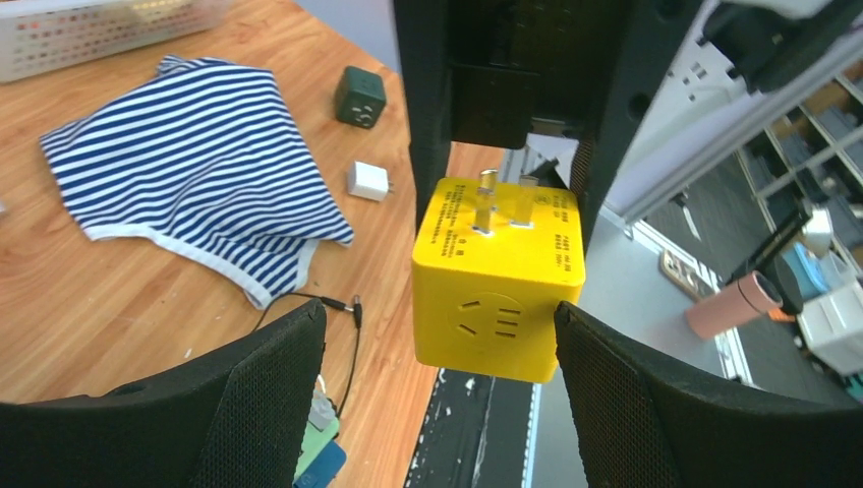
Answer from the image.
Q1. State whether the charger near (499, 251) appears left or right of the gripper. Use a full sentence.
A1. The lateral correction needed for the charger near (499, 251) is to the right.

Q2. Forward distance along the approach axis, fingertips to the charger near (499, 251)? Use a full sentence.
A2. Looking down the gripper's axis, the fingertips are behind the charger near (499, 251) by 16 mm.

